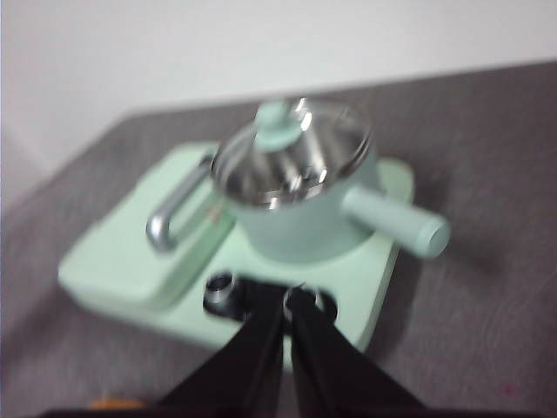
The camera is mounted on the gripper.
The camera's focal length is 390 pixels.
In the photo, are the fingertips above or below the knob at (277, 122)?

below

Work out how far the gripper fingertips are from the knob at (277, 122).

9.6 inches

